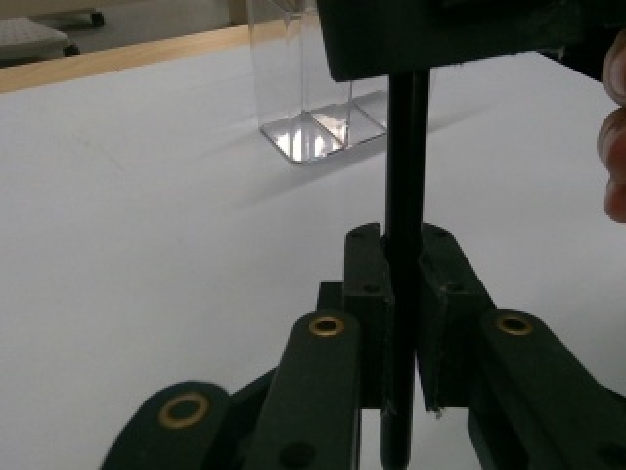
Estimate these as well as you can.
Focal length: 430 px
<question>Give the depth of the spot at pixel (x=153, y=85) relative to the camera.</question>
<answer>369 millimeters</answer>
<question>Which one's further back, the spot at pixel (x=536, y=208) or the spot at pixel (x=525, y=345)?</question>
<answer>the spot at pixel (x=536, y=208)</answer>
<question>I'd like to know the distance between the spot at pixel (x=536, y=208) and the spot at pixel (x=448, y=216).</question>
<answer>64 millimeters</answer>
